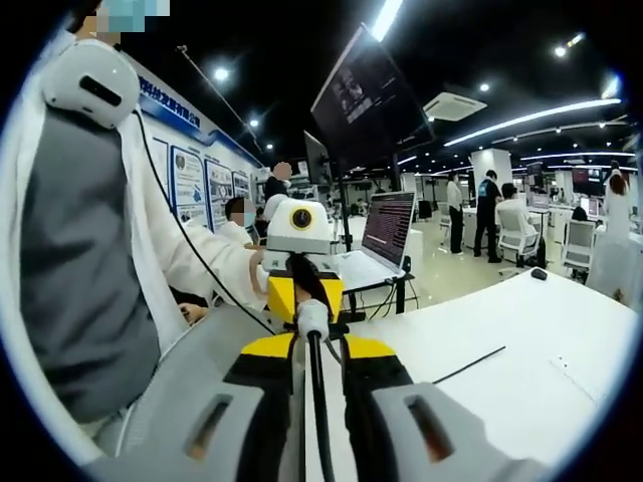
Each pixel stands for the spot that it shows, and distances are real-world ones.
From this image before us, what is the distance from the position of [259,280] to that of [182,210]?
6.936 feet

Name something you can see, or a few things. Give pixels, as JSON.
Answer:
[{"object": "cable", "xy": [316, 403]}]

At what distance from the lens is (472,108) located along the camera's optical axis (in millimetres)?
2135

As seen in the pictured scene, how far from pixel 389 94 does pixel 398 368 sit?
56.4cm

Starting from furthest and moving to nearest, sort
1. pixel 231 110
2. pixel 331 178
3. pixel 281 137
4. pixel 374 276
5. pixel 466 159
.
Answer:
pixel 466 159 → pixel 281 137 → pixel 231 110 → pixel 331 178 → pixel 374 276

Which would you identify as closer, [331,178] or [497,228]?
[331,178]

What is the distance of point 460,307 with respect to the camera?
1.900ft

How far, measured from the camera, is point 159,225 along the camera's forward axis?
0.279 meters

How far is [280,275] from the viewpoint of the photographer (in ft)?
0.589

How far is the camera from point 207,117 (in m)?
2.439

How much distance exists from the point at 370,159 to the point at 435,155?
18.350 feet

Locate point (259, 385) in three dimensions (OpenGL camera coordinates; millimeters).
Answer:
(-23, -53, -63)

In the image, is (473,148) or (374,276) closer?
(374,276)

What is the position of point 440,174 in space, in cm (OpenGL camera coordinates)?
(333.9, 190.5, -507.0)

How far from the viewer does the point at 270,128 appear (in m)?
3.773

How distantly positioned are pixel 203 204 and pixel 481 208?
13.243 feet

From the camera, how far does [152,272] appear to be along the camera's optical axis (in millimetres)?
214

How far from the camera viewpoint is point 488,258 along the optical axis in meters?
2.807
